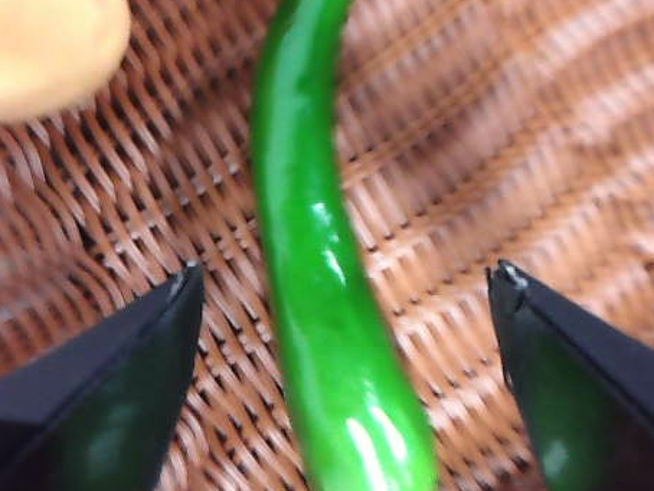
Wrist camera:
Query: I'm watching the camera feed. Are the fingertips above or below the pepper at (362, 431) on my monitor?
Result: The fingertips appear above the pepper at (362, 431) in the photo.
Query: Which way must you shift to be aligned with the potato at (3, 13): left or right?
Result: Confirmed: left.
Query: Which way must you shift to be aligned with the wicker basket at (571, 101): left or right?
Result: Confirmed: right.
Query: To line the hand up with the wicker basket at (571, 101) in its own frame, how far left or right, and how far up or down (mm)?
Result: Shift 61 millimeters to the right and 20 millimeters up.
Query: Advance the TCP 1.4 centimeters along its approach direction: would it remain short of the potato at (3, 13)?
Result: Yes.
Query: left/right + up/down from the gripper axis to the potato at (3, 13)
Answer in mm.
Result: The sideways and vertical offset from the gripper's axis to the potato at (3, 13) is 73 millimeters to the left and 50 millimeters up.
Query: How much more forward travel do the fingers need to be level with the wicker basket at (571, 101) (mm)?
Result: The wicker basket at (571, 101) is 71 millimeters ahead.
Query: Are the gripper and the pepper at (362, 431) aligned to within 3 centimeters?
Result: No.
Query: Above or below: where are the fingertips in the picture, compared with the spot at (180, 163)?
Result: The fingertips appear below the spot at (180, 163) in the picture.
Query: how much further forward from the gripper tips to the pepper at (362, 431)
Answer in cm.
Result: 1.4 centimeters along the approach axis.
